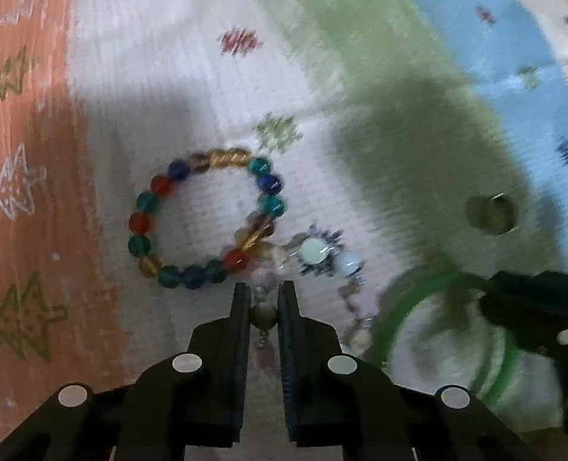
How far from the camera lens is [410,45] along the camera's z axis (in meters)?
0.192

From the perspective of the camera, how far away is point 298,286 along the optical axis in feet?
0.483

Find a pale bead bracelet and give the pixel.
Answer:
[319,257]

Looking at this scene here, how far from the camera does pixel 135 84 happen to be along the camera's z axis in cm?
16.1

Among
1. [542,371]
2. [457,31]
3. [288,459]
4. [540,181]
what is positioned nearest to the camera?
[288,459]

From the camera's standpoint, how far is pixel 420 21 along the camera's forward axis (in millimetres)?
200

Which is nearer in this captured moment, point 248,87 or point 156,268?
point 156,268

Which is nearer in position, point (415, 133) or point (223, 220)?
point (223, 220)

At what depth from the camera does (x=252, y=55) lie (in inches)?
6.87

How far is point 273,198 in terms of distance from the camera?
0.504 ft

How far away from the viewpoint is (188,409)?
0.067 metres

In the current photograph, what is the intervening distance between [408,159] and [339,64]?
0.063 metres

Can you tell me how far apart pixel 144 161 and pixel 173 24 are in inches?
3.41

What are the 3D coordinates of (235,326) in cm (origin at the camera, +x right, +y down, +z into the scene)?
(-1.3, 2.6, 9.5)

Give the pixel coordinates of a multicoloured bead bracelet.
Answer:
[143,223]

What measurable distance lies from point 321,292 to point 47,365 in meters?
0.119

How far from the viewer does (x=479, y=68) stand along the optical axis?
0.196 metres

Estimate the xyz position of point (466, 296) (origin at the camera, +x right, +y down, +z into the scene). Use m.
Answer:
(0.086, 0.032, 0.156)

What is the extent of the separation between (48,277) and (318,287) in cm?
11.5
